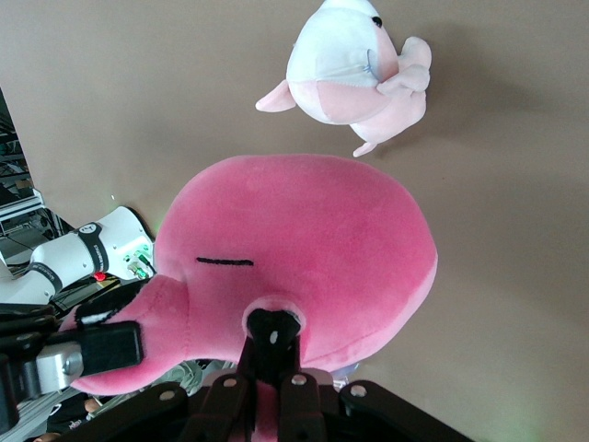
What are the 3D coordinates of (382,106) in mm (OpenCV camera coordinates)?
(80, -109, 333)

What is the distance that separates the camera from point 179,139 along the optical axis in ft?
2.39

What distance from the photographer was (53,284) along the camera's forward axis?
0.79m

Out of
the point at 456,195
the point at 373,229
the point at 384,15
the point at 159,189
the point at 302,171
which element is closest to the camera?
the point at 373,229

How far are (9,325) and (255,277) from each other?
10.5cm

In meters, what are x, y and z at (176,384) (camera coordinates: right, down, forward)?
(-0.039, 0.053, 0.115)

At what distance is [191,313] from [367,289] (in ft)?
0.28

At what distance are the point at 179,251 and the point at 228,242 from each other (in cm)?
2.6

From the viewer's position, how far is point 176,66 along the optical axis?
650 millimetres

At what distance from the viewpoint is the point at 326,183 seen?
0.19 m

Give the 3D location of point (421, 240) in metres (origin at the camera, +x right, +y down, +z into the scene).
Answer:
(0.066, 0.010, 0.186)

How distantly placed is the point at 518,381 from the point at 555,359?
68mm

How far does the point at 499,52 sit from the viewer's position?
364mm

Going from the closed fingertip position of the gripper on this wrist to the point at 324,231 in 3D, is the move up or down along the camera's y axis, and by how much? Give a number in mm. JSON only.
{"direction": "up", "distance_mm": 55}

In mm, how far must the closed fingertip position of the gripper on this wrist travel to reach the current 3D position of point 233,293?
33

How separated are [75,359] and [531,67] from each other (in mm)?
443

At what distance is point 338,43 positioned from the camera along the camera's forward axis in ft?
0.96

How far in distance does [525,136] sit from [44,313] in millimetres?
445

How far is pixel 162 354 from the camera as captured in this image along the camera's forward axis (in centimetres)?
16.5

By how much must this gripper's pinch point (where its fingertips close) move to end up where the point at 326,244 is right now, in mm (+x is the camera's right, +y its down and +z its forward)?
(25, -49, 9)

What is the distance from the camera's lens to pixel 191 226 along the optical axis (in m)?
0.18

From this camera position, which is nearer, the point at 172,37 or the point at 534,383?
the point at 534,383

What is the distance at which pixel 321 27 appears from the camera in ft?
0.98

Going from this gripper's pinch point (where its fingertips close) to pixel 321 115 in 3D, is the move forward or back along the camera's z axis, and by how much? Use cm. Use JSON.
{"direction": "forward", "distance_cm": 16.9}

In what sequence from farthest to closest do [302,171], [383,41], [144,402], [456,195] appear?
[456,195], [383,41], [302,171], [144,402]

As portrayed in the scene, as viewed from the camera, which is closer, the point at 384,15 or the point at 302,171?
the point at 302,171

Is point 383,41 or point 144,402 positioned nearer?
point 144,402
